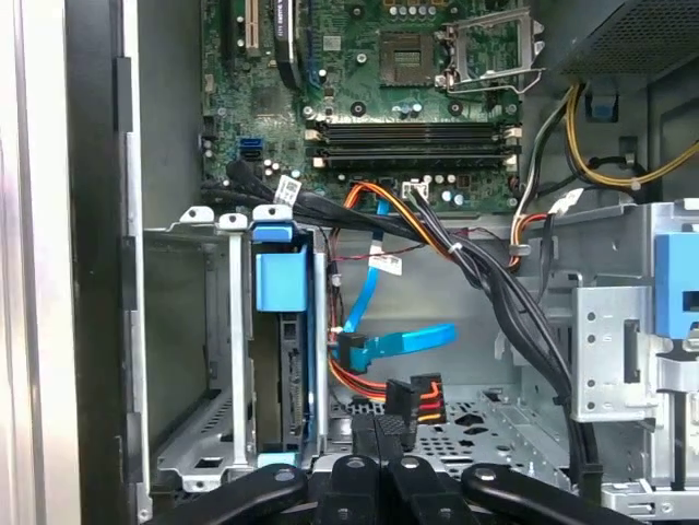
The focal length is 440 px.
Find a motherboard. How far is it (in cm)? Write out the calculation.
Location: (331, 93)
Endpoints: (202, 104), (519, 107)
Size in the image = √((519 − 202)² + (107 − 104)²) = 317 px
Real size ≈ 24.3 cm
Depth = focal length × real size / size in the image = 440 × 24.3 / 317 = 33.7 cm
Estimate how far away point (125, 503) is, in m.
0.183
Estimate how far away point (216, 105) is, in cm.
33.2
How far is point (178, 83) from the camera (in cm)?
28.1
